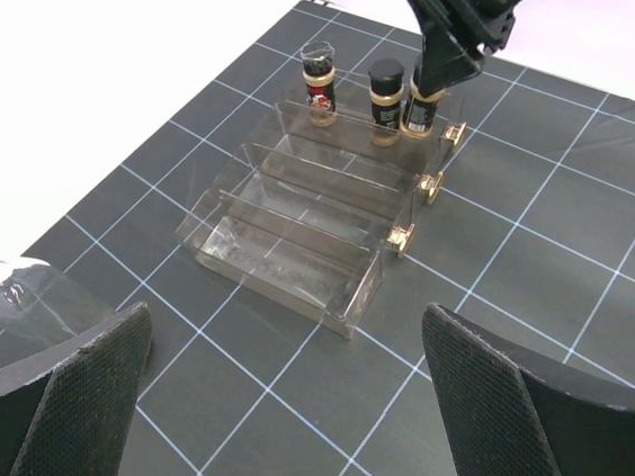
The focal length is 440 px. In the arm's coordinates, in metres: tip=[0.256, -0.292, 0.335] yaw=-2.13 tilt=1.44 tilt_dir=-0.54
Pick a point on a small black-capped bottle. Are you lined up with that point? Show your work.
Small black-capped bottle: at (386, 73)
Where the gripper would land if lowered straight down: (356, 455)
Offset right in the image ≈ 0.076 m
Offset up in the image ≈ 0.385 m
Image right, in the arm's axes = (cos(yaw), sin(yaw)) = (cos(-2.13), sin(-2.13)) = (-0.531, -0.848)
Image up, in the arm's axes = (-sin(yaw), cos(yaw)) = (0.848, -0.531)
Move = offset right * image right + offset up * image up = 0.076 * (-0.531, -0.848) + 0.385 * (0.848, -0.531) = (0.286, -0.269) m
Target = tip + move = (0.256, -0.292) + (0.286, -0.269) = (0.542, -0.561) m
Length of the move = sqrt(0.286^2 + (-0.269)^2) = 0.393 m
Lined up (within 0.02 m)? 0.393 >= 0.02, so no
